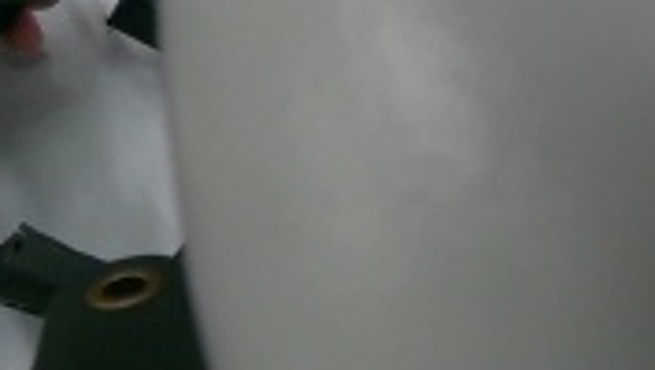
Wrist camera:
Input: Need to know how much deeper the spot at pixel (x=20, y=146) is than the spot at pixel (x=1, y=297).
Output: 2.5 inches
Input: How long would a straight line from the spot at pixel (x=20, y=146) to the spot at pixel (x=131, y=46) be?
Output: 1.9 inches
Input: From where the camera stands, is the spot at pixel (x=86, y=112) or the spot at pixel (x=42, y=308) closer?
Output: the spot at pixel (x=42, y=308)
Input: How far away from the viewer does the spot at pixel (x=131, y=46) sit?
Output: 11.7 inches
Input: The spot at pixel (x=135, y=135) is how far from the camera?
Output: 11.0 inches
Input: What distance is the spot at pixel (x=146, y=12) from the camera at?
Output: 10.5 inches
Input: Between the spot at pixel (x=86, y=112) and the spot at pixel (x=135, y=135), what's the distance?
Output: 0.8 inches
